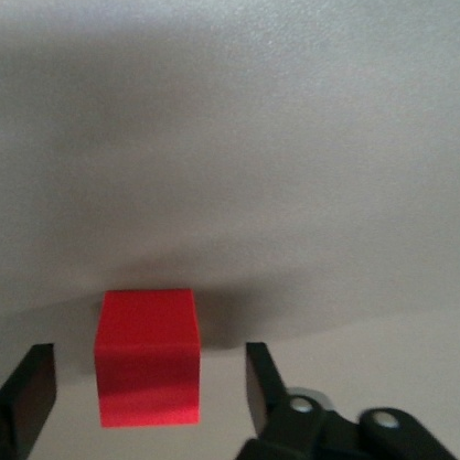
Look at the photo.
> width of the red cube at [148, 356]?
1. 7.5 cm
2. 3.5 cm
2. 3.5 cm
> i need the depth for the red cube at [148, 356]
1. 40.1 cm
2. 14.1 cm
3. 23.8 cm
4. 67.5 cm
2. 14.1 cm
